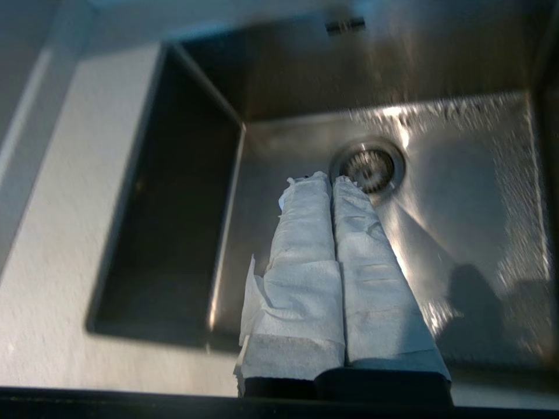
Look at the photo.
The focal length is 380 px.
<question>Which has the larger depth value, the point at (29, 233) or the point at (224, 109)?</question>
<answer>The point at (224, 109).</answer>
<question>The point at (347, 137) and the point at (517, 342): which of them is farther from the lens?</question>
<answer>The point at (347, 137).</answer>
<question>What is the true 3D distance from the drain at (368, 166) to the point at (133, 234)? Roughly is fine.</question>
<answer>34cm.</answer>
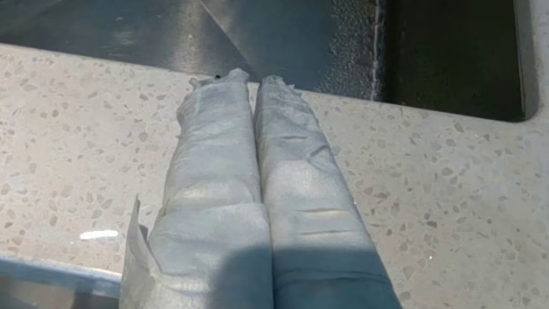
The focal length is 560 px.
<question>Which has the larger depth value, the point at (469, 136) or the point at (81, 263)?</question>
<answer>The point at (469, 136).</answer>
<question>The point at (404, 285) and the point at (170, 21): which of them is farther from the lens?</question>
<answer>The point at (170, 21).</answer>
<question>What is the true 3D distance from the point at (455, 157) to the point at (404, 285)? Roughly is fine.</question>
<answer>6cm.</answer>
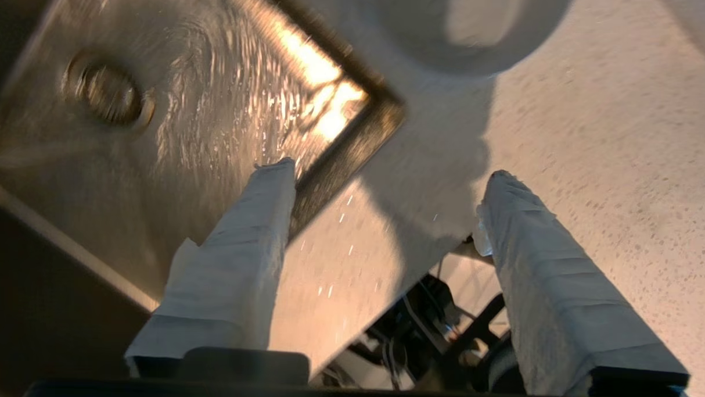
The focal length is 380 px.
<question>Which has the larger depth value, the pale round dish at (474, 24) or the sink at (154, 135)?</question>
<answer>The sink.</answer>
<question>The point at (101, 172) and the point at (644, 29): which of them is farther from the lens?</question>
<answer>The point at (101, 172).</answer>
<question>What is the true 3D distance from the speckled table at (591, 135) to the sink at (154, 135)? Roughly is fine.</question>
<answer>50cm.</answer>
